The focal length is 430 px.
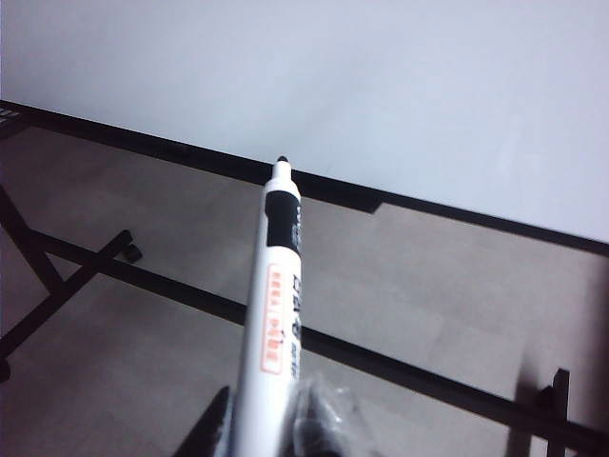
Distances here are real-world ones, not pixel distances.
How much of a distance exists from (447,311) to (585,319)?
0.365 meters

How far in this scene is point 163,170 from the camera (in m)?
1.891

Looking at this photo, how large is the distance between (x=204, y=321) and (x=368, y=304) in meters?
0.486

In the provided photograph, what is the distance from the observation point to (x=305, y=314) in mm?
1257

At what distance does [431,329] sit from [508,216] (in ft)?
2.755

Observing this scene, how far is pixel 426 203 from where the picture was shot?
0.458 meters

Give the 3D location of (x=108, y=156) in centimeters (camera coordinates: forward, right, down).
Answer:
(201.1, -93.0, -32.6)

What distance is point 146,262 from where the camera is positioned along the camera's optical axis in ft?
4.844

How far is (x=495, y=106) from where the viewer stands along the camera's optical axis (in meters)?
0.364

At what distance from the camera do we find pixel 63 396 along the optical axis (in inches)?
44.50

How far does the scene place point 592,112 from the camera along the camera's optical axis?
33.6 cm

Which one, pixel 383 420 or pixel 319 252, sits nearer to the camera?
pixel 383 420

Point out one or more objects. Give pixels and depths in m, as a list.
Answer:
- marker pen (275, 305): 0.106 m

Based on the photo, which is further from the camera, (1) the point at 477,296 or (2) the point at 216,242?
(2) the point at 216,242

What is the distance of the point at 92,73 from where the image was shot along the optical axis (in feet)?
1.825

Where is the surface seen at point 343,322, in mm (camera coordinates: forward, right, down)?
(1231, 94, 271)

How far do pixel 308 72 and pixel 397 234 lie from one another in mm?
1127

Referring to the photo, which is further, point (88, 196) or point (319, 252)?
point (88, 196)
